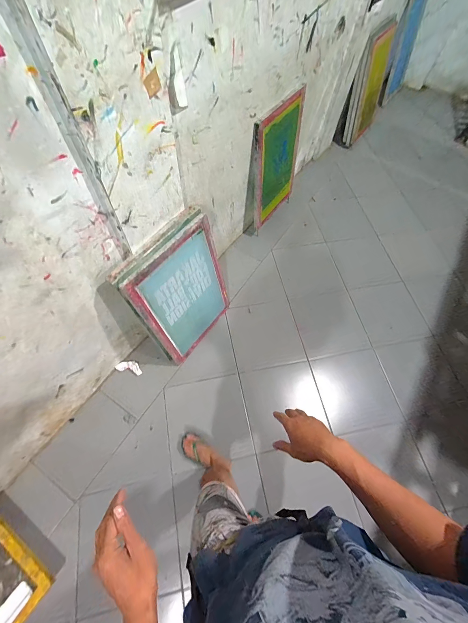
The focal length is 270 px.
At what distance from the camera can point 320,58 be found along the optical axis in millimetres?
1442

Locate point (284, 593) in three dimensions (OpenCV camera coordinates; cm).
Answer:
(5.5, 30.7, 30.0)

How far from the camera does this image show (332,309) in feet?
6.28

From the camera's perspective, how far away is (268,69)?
1.12m

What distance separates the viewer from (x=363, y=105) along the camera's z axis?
2.10 m

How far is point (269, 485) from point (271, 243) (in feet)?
5.02

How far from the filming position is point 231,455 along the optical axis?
1.35 m

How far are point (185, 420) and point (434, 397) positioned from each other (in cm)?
135.7

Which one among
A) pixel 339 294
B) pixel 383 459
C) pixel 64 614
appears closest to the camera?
pixel 64 614

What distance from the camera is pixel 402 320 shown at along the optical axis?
1.70 metres

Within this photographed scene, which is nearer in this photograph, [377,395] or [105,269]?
[105,269]

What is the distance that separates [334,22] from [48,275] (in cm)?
174.6

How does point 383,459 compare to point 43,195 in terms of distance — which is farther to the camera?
point 383,459

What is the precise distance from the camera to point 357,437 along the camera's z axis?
1.62m

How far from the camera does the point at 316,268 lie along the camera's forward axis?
197.0 centimetres

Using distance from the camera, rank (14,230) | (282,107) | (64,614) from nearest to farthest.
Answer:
(14,230), (64,614), (282,107)

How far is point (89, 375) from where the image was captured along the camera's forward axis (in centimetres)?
130.5

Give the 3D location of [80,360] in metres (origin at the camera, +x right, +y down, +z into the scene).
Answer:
(-0.661, 0.211, 1.188)

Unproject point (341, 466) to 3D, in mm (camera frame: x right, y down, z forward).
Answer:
(177, 257, 454)

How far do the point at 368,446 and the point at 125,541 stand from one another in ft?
5.17

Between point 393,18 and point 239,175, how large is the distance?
1668 mm

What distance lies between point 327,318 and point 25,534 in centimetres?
192.2
